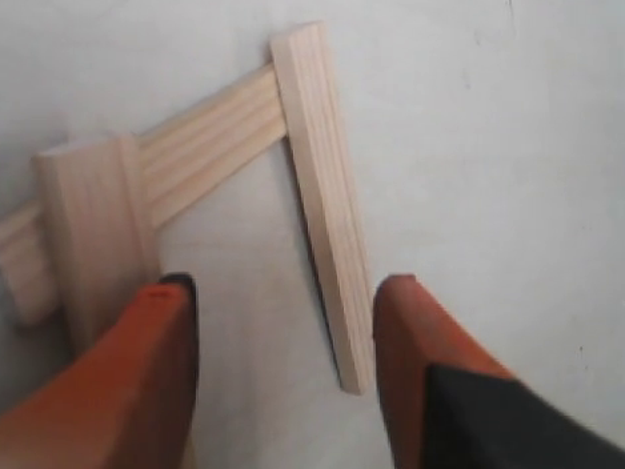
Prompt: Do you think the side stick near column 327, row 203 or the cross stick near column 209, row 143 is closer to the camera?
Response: cross stick

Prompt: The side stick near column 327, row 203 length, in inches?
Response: 4.3

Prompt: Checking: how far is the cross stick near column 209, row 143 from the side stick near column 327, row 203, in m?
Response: 0.046

